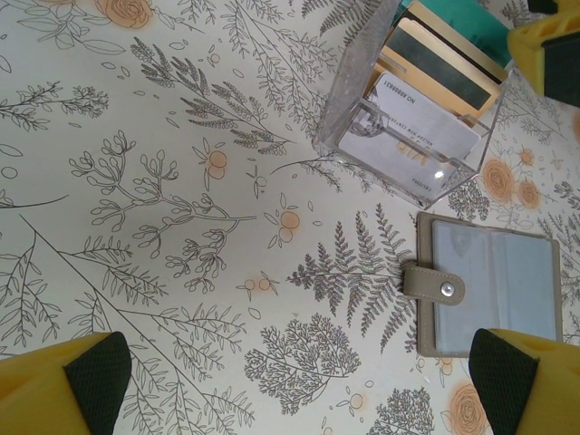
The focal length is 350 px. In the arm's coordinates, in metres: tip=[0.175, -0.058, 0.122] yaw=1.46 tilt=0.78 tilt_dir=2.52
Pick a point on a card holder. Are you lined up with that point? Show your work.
Card holder: pixel (517, 285)
Going straight down, the gripper lands at: (210, 320)
Gap right in the picture ~ 0.246 m
Gap up in the picture ~ 0.016 m
Picture right, in the arm's axes = (cos(yaw), sin(yaw)) = (cos(1.46), sin(1.46)) = (0.111, 0.994)
Picture up, in the arm's axes = (-sin(yaw), cos(yaw)) = (-0.994, 0.111)
Move = gap right * picture right + gap up * picture up = 0.246 * (0.111, 0.994) + 0.016 * (-0.994, 0.111) = (0.011, 0.246) m
Target = tip + move = (0.175, -0.058) + (0.011, 0.246) = (0.186, 0.188) m
Distance to move = sqrt(0.011**2 + 0.246**2) = 0.246 m
Lined up (within 0.02 m)? 0.246 >= 0.02, so no
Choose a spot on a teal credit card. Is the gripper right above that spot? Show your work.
Teal credit card: pixel (468, 17)
Going straight down, the gripper lands at: (210, 320)
Gap right in the picture ~ 0.152 m
Gap up in the picture ~ 0.193 m
Picture right, in the arm's axes = (cos(yaw), sin(yaw)) = (cos(1.46), sin(1.46)) = (0.111, 0.994)
Picture up, in the arm's axes = (-sin(yaw), cos(yaw)) = (-0.994, 0.111)
Move = gap right * picture right + gap up * picture up = 0.152 * (0.111, 0.994) + 0.193 * (-0.994, 0.111) = (-0.175, 0.173) m
Target = tip + move = (0.175, -0.058) + (-0.175, 0.173) = (0.000, 0.115) m
Distance to move = sqrt((-0.175)**2 + 0.173**2) = 0.246 m
Lined up (within 0.02 m)? 0.246 >= 0.02, so no
